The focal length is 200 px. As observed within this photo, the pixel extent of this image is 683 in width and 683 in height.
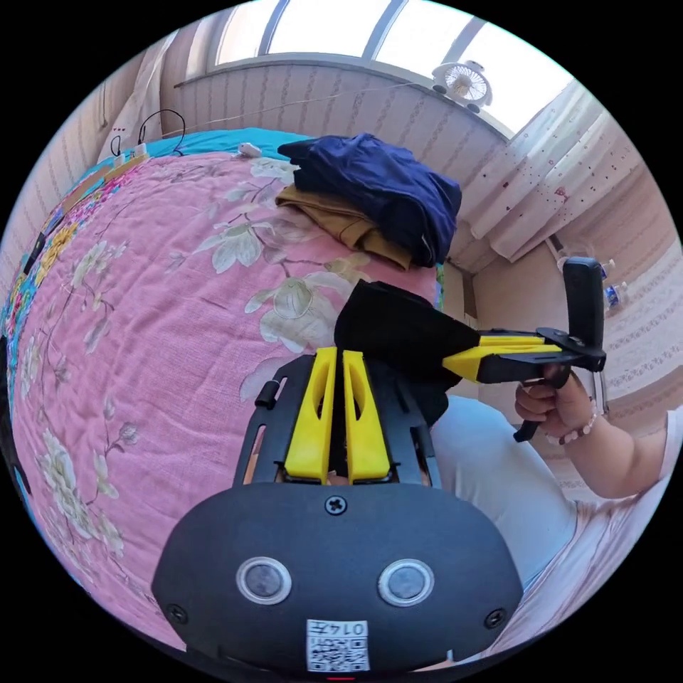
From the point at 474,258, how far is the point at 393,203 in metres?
1.371

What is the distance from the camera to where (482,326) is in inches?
44.13

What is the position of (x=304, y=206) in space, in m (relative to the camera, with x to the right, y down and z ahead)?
(-0.058, -0.211, 0.251)

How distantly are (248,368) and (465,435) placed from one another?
28.2 centimetres

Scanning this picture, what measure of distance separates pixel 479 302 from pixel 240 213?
146.8 cm

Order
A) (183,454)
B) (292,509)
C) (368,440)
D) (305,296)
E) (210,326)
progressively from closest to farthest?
(292,509)
(368,440)
(183,454)
(210,326)
(305,296)

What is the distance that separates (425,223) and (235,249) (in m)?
0.240

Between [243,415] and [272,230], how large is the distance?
0.782 feet

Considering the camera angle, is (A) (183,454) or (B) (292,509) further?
(A) (183,454)

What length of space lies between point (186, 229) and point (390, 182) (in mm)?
297

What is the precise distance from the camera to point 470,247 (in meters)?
1.085

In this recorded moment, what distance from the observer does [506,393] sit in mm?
857

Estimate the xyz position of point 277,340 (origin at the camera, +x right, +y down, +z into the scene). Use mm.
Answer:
(-68, -9, 198)

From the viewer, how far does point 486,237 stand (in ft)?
3.005

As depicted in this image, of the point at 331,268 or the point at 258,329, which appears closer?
the point at 258,329

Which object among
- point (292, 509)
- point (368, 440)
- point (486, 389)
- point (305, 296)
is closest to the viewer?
point (292, 509)

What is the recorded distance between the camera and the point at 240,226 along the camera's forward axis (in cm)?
23.0

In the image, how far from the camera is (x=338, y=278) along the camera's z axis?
0.777 ft

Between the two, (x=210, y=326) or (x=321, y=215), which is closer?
(x=210, y=326)

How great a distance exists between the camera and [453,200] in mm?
271

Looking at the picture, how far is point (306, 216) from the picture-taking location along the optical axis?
264mm

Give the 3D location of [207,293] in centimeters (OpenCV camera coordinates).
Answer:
(-15.5, -6.3, 19.1)

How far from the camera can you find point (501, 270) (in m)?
1.017
